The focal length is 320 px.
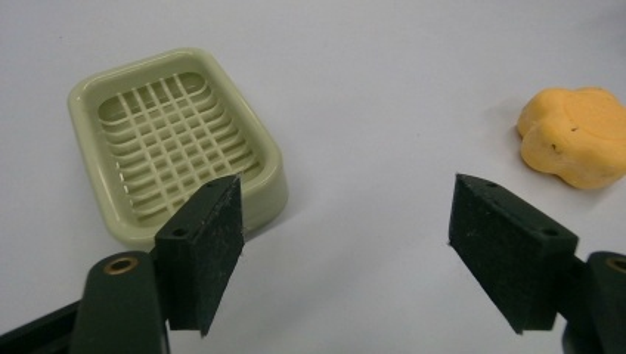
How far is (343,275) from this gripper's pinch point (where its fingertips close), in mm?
61

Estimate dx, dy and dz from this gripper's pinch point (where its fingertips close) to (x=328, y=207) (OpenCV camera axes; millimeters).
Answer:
(-1, 9, 66)

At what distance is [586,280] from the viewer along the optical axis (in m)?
0.062

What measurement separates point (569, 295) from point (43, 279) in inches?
7.98

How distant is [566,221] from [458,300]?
0.276 feet

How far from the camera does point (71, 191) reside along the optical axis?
0.179m

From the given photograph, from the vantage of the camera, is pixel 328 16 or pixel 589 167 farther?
pixel 328 16

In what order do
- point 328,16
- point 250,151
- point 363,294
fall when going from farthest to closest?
point 328,16 → point 250,151 → point 363,294

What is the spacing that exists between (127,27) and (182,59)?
0.110 meters

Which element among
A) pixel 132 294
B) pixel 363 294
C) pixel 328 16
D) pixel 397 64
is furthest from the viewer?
pixel 328 16

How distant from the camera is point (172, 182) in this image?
165 mm

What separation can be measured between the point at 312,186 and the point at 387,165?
0.049 m

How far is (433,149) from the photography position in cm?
20.5

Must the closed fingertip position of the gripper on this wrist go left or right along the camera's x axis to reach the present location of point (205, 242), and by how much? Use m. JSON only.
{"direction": "left", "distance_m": 0.034}

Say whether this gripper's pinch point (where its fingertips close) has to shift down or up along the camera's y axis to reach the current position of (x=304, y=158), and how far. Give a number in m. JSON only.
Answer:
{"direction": "up", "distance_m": 0.019}

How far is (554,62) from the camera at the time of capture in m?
0.261

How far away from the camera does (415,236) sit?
17.1 cm

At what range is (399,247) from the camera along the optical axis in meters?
0.168

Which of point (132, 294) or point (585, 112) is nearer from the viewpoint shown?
point (132, 294)

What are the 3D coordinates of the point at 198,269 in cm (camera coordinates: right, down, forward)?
(-2.5, 2.0, 6.9)

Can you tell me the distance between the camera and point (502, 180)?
0.193 m

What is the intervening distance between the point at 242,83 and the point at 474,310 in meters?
0.201

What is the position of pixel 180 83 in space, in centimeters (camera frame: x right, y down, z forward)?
(-8.5, -6.0, 20.5)

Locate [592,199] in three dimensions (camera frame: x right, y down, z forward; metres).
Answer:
(0.165, 0.013, 0.188)

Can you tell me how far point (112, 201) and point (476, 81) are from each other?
25.1cm

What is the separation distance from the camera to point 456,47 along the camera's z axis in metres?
0.267

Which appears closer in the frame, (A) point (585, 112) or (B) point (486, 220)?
(B) point (486, 220)
